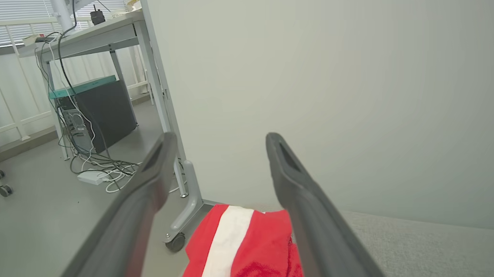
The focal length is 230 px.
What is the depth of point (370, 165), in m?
0.55
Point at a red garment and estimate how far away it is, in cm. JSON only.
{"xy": [243, 268], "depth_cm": 24.0}
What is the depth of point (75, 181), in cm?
139.2
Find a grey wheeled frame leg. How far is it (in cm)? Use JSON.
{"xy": [194, 199], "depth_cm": 89.0}
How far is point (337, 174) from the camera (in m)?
0.60
